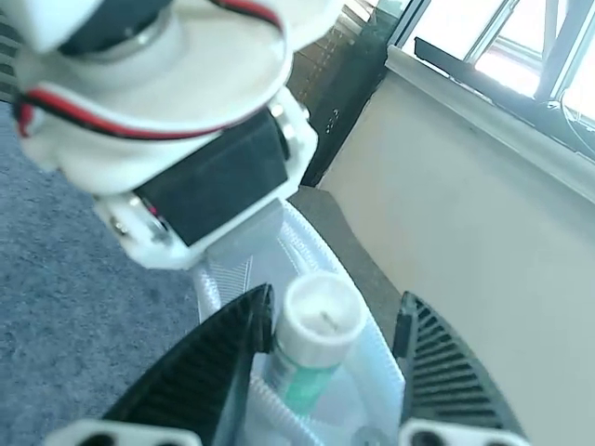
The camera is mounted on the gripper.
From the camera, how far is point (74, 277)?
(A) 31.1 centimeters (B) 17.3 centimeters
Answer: A
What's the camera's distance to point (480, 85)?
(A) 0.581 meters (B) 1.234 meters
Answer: A
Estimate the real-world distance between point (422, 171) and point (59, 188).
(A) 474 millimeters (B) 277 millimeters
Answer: A
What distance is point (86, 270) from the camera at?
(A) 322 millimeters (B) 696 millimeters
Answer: A
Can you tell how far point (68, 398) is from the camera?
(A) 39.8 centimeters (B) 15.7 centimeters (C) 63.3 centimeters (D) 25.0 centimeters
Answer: D
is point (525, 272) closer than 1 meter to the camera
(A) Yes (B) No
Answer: A
